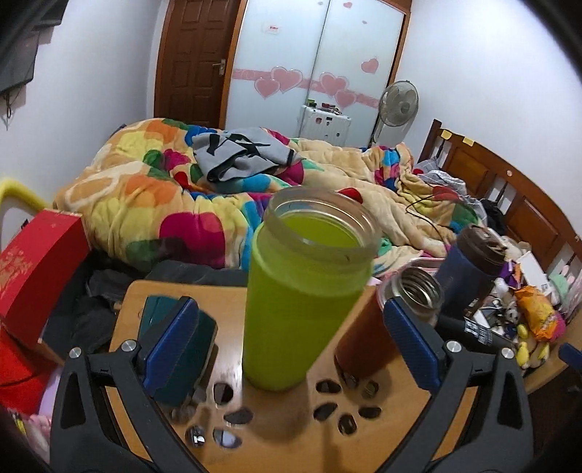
### Distance between the spot at 142,304 and the spot at 342,80 please
[cm] Number only.
222.7

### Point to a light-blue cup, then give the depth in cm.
no light-blue cup in view

### At which pixel can you see a green cup, and how far away, in cm?
302,291, 8.7 centimetres

### How far off is the spot at 127,217 from the spot at 107,205? [cm] Number only.
6.4

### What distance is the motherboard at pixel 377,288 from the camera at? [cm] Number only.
not found

